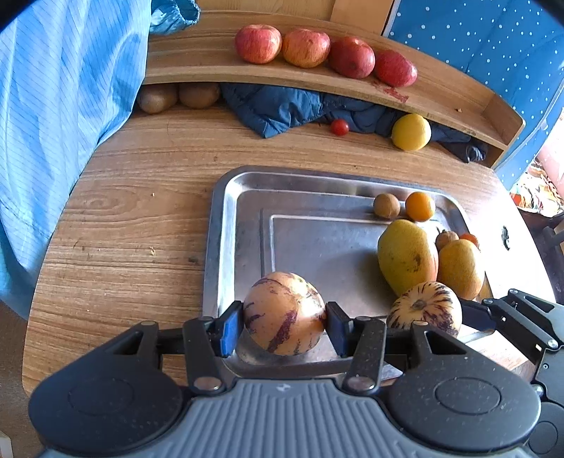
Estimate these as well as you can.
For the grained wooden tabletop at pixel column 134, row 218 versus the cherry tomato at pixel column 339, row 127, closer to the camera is the grained wooden tabletop.
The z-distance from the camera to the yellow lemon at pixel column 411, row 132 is 31.2 cm.
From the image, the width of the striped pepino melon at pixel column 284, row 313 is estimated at 4.3 cm.
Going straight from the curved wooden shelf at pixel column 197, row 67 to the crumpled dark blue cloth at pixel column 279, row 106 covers 12.0 cm.
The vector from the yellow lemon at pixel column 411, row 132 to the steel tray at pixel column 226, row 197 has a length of 27.3 cm.
